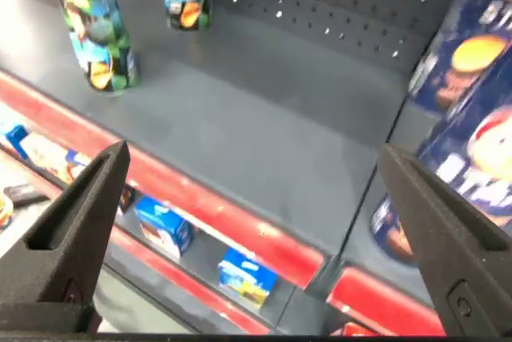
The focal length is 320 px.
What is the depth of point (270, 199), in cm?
32.7
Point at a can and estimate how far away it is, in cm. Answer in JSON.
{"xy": [98, 33], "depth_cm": 33.8}
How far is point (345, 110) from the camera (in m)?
0.400
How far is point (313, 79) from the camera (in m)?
0.433
